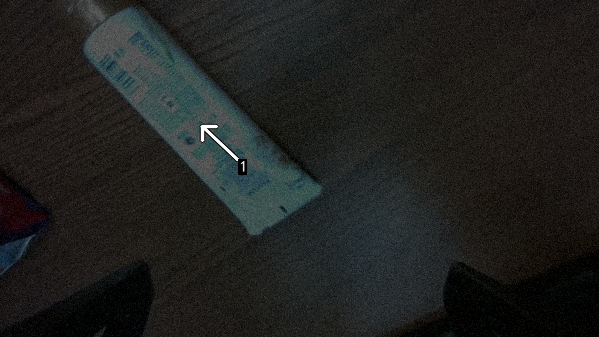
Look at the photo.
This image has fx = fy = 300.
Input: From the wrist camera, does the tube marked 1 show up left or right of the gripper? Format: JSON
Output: {"answer": "left"}
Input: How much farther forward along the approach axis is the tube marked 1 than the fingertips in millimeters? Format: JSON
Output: {"answer_mm": 134}
